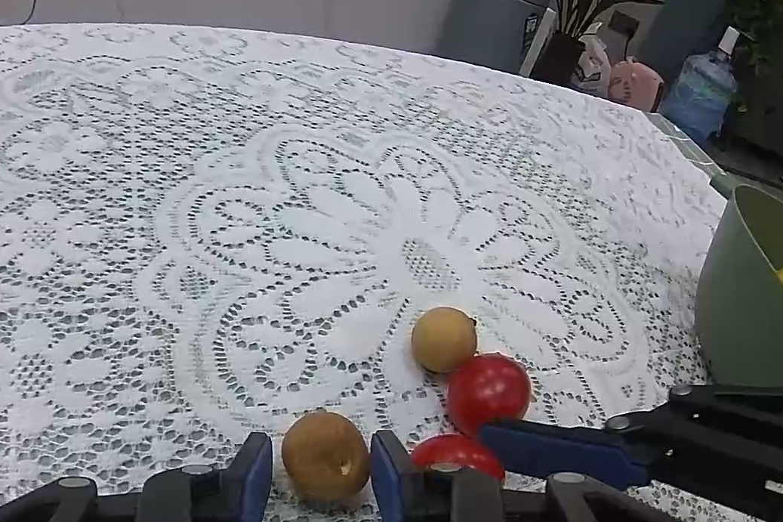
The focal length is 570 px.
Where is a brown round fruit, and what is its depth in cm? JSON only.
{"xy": [325, 455], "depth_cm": 15.8}
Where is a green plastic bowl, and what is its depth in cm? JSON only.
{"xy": [757, 340], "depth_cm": 21.4}
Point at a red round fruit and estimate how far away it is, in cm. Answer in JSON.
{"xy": [493, 387], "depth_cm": 19.3}
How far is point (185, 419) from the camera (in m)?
0.18
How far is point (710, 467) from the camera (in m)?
0.13
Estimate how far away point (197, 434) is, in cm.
18.1
